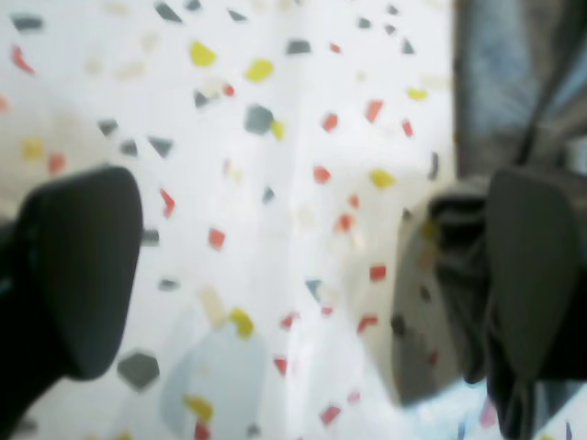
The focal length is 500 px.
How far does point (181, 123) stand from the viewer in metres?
0.204

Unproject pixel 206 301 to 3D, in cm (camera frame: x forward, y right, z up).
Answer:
(19.5, -3.3, -3.2)

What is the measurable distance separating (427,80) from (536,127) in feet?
0.216

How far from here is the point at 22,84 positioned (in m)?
0.189

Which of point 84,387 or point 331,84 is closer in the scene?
point 84,387

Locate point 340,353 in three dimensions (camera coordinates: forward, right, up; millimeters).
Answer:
(207, 20, -56)

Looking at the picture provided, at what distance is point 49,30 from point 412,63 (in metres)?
0.158

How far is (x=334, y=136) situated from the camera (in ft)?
0.734

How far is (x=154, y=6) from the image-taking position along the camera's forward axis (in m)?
0.209

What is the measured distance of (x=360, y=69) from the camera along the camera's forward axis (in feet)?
0.766

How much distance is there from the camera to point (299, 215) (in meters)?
0.212

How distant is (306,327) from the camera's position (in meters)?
0.205

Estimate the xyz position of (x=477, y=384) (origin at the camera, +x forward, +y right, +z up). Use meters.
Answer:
(0.221, 0.084, -0.075)

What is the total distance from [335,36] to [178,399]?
6.69 inches

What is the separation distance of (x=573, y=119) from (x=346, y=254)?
151mm

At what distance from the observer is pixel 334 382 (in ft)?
0.670

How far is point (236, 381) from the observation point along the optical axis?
19.2 centimetres

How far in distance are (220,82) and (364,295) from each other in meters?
0.109

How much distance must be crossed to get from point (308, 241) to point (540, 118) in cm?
14.7
